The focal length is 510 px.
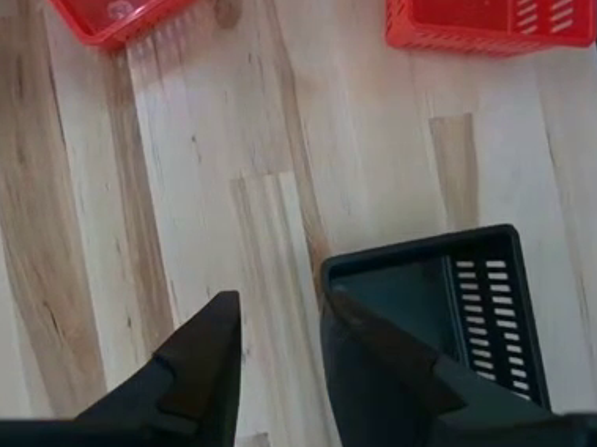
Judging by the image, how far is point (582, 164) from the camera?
1.208ft

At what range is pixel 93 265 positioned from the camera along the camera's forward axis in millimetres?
285

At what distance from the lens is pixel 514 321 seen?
11.70 inches

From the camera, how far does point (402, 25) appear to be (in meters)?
0.30

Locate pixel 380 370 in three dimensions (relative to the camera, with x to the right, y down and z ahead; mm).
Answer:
(11, 21, 74)

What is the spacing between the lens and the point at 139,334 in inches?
11.38

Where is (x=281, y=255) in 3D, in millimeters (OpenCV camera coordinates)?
(-11, 20, 313)

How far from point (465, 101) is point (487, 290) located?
4.92 inches

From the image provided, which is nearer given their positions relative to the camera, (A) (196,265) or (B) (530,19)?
(A) (196,265)

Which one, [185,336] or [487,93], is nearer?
[185,336]

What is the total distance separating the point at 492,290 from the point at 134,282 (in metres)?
0.21

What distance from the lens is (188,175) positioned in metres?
0.30

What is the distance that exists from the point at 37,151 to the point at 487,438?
0.956ft

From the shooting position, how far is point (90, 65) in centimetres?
29.0

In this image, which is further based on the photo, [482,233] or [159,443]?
[482,233]

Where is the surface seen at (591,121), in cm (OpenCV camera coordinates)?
(19.9, -6.9, 37.2)

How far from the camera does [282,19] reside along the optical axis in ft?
1.05

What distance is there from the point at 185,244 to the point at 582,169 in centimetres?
27.2

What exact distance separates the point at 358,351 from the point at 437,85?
0.29 m

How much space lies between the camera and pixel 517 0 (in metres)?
0.35

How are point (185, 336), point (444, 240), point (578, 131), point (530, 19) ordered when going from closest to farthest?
point (185, 336)
point (444, 240)
point (530, 19)
point (578, 131)

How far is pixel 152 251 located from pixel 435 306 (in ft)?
0.59

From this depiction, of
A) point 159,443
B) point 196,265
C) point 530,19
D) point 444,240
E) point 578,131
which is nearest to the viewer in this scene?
point 159,443
